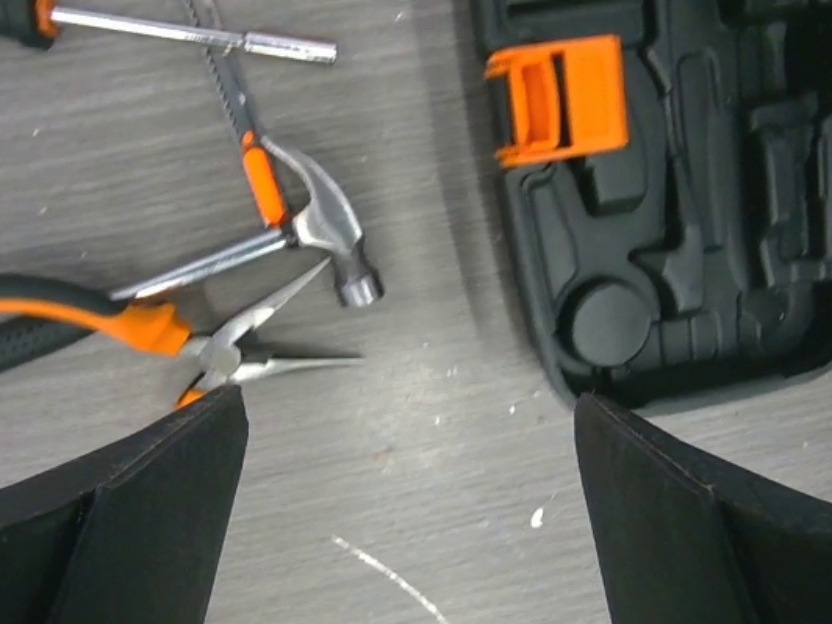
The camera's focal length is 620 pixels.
Does the screwdriver lie closer than 10 inches to the tips of the claw?
Answer: Yes
Is the pliers sitting left or right of the fingertips?
Answer: left
The gripper must shift which way to line up with the black case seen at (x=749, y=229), left or right?
Answer: right
tcp to the pliers along the approach axis, how far
[inches] Leave out the unit.
Answer: 2.5
